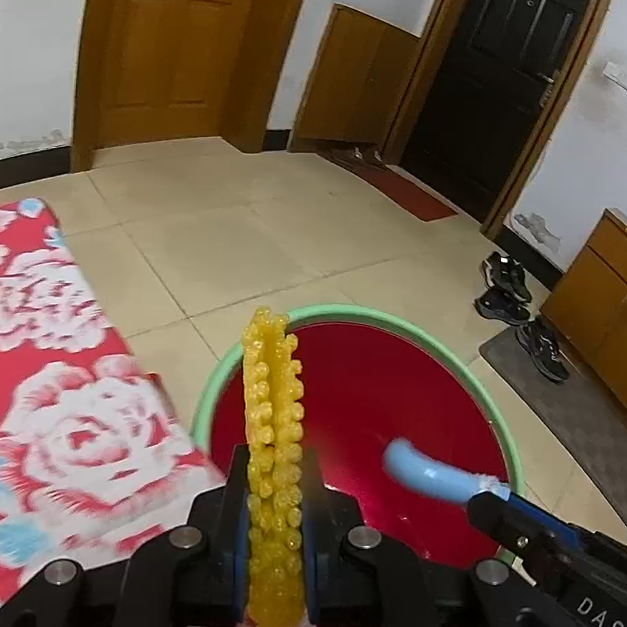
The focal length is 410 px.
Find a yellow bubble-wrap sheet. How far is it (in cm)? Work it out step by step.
Pixel: (273, 445)
Edges: (246, 473), (301, 472)
Apparent size = √((301 - 246)² + (473 - 472)²) = 55 px
Actual size ≈ 1.4 cm
Distance from the camera = focal length · actual size / apparent size = 410 · 1.4 / 55 = 10.4 cm
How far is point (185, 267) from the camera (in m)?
1.182
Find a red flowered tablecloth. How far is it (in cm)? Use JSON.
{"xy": [71, 419], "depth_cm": 18.7}
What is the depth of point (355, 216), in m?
1.703
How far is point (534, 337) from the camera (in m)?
1.310
